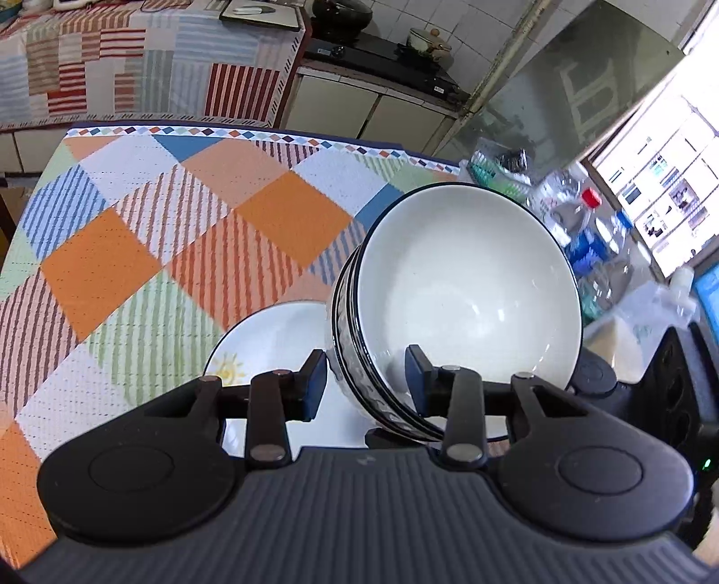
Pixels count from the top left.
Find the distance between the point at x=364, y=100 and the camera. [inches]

Close to 47.7 inches.

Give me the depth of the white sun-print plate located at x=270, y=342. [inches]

Around 11.5 inches.

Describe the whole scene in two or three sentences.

A black gripper holds white, dark-rimmed bowls above a table covered with a colourful diamond-patterned cloth, where a white plate also rests. Plastic bottles with coloured caps stand by a window on the right. In the background, a pot and a lidded dish sit on a black stove beside a counter with a patchwork cover.

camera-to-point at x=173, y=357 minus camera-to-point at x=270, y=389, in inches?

The point at x=173, y=357 is farther by 7.5 inches.

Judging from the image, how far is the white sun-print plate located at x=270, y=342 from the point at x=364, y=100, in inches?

Close to 47.2 inches.

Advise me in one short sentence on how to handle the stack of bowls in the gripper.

Keep a firm, steady grip on the bowls and set them down gently so they don't slip or chip.

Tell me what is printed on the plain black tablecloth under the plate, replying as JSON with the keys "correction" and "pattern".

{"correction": "The tablecloth is not plain black; it is multicoloured.", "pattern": "diamond patches in orange, white, blue and green, some of them striped"}

